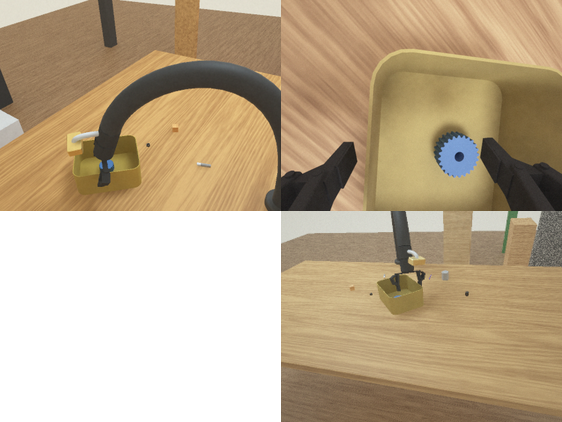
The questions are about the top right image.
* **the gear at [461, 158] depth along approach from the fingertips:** 3.6 centimetres
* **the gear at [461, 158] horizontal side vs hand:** right
